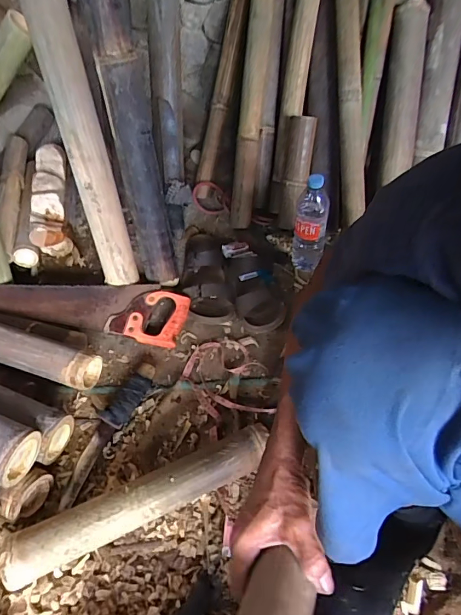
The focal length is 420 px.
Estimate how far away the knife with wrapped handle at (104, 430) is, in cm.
71.9
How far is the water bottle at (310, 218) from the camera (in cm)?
91.7
